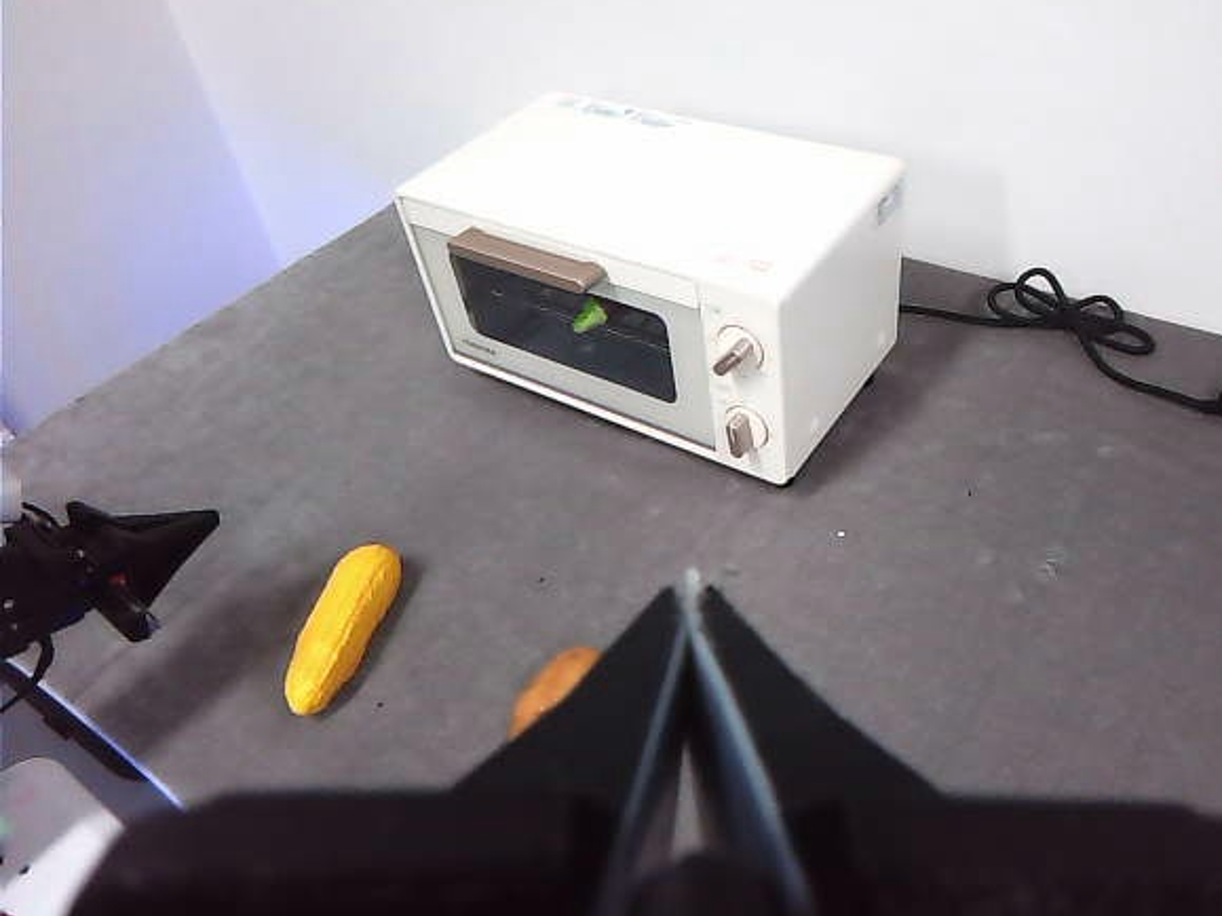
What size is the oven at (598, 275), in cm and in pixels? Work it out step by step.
Actual size ~ 42.5 cm
Edges: (406, 238), (895, 332)
Apparent size = sqrt((895 - 406)**2 + (332 - 238)**2) = 498 px
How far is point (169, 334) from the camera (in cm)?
163.7
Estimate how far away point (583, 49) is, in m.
1.031
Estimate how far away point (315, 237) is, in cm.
159.7
